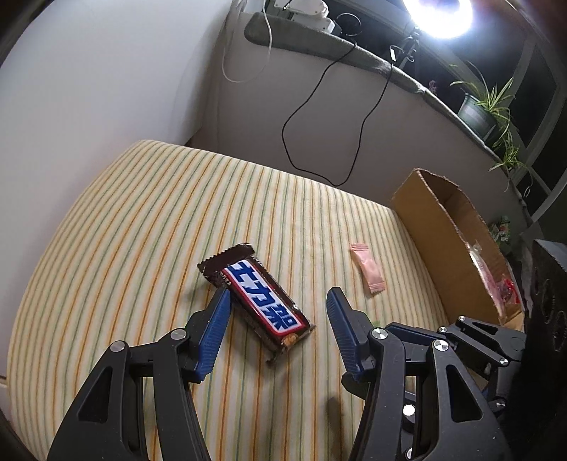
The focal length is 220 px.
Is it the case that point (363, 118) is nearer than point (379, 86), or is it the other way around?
point (379, 86)

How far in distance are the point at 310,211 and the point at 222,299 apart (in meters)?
0.132

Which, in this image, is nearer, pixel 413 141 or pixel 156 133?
pixel 156 133

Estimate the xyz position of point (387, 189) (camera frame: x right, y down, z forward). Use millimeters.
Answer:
(335, -143, 604)

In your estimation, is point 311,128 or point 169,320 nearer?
point 169,320

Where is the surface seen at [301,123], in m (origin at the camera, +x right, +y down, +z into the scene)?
(0.052, -0.266, 0.468)

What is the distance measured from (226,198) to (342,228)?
0.114 m

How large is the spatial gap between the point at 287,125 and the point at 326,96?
0.390 feet

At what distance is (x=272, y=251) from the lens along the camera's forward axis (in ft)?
0.547

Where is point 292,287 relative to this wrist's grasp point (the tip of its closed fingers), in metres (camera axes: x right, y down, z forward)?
(0.010, 0.002, 0.023)

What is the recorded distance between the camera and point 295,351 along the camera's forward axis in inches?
4.95

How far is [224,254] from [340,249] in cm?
10.5

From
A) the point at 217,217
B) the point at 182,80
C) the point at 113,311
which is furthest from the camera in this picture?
the point at 182,80

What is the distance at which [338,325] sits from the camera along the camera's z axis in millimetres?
96

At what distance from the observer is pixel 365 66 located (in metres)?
0.347

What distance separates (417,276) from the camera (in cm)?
20.5

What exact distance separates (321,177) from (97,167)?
53.2 cm

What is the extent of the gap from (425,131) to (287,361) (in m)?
0.617

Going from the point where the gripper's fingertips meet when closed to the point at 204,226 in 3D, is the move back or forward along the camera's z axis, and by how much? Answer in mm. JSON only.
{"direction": "forward", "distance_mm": 31}

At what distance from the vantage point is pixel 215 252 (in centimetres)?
15.1

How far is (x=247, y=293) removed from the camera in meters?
0.122

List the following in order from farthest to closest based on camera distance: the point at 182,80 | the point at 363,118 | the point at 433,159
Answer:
the point at 433,159, the point at 363,118, the point at 182,80

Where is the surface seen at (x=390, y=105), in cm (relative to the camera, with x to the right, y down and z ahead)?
(26.8, -31.4, 40.8)

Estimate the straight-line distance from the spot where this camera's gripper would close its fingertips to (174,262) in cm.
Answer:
7.3

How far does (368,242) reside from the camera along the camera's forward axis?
20.9cm

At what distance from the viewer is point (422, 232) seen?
22.4 cm

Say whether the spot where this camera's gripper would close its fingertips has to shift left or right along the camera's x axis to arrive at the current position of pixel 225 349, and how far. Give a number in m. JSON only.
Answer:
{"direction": "left", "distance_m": 0.031}
